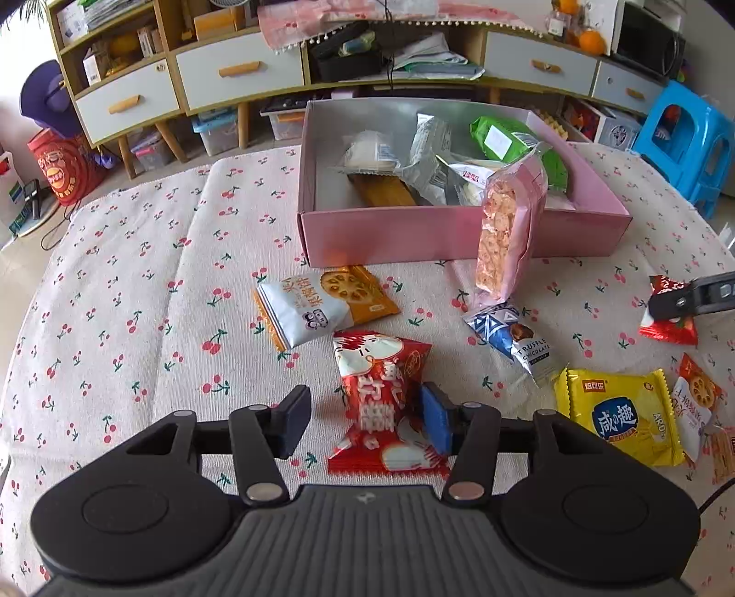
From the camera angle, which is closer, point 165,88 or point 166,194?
point 166,194

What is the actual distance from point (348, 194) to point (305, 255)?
86mm

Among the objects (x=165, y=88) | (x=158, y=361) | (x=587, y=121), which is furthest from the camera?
(x=587, y=121)

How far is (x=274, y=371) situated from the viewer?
178 mm

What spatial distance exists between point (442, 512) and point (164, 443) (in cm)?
7.4

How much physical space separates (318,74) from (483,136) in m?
0.78

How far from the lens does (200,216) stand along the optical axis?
0.854ft

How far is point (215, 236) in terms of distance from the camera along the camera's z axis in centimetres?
24.4

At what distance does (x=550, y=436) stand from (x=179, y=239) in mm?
277

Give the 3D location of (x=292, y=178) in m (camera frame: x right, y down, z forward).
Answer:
(-0.064, -0.119, 0.285)

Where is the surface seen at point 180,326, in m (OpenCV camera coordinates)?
(-0.117, 0.009, 0.196)

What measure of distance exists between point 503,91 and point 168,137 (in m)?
1.23

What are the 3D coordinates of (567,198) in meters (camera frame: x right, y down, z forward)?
(0.192, -0.108, 0.270)

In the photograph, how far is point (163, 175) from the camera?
934mm

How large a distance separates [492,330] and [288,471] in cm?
12.9

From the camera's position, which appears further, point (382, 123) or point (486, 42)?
point (486, 42)

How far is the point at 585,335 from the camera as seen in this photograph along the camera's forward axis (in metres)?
0.19

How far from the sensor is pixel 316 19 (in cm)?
65.2

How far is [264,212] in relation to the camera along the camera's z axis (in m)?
0.26

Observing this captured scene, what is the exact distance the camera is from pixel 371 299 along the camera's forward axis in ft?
0.63

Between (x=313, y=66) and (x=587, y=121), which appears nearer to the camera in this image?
(x=313, y=66)

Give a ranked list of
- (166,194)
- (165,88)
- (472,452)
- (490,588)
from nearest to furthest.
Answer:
1. (490,588)
2. (472,452)
3. (166,194)
4. (165,88)

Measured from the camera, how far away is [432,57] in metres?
0.80
